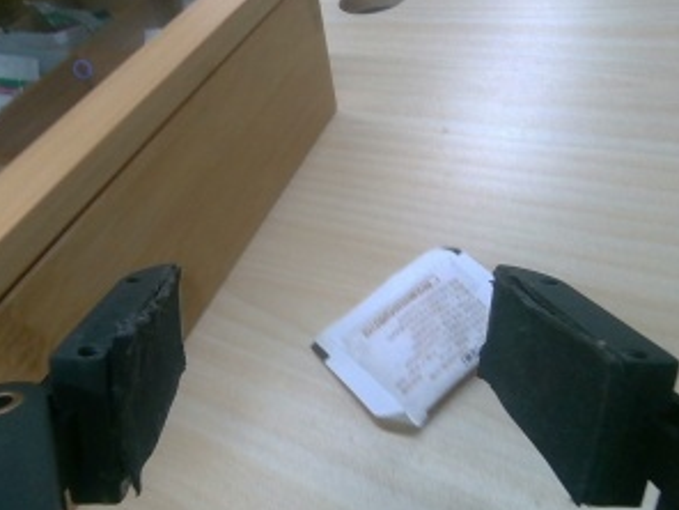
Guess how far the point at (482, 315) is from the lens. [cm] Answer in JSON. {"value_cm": 18.3}
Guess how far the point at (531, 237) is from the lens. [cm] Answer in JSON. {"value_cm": 20.6}
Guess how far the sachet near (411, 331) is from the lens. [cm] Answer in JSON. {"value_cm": 17.8}
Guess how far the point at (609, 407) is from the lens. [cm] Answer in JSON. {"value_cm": 7.0}
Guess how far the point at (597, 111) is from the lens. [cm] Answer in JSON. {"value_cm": 25.0}
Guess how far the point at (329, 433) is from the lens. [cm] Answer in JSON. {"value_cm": 16.5}
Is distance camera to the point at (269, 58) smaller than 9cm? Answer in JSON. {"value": false}
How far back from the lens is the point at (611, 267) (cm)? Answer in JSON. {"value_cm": 19.3}
